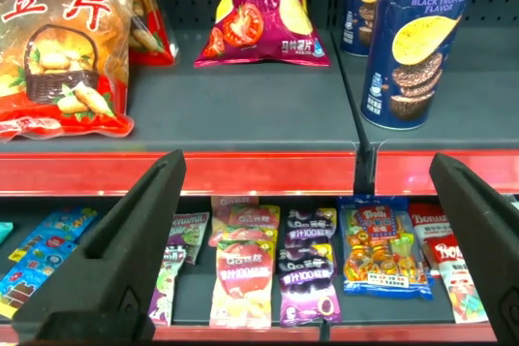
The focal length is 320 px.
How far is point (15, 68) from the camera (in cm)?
29.1
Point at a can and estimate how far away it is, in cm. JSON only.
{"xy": [416, 20], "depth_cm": 23.1}
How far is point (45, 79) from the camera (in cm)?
28.8
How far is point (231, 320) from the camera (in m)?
0.58
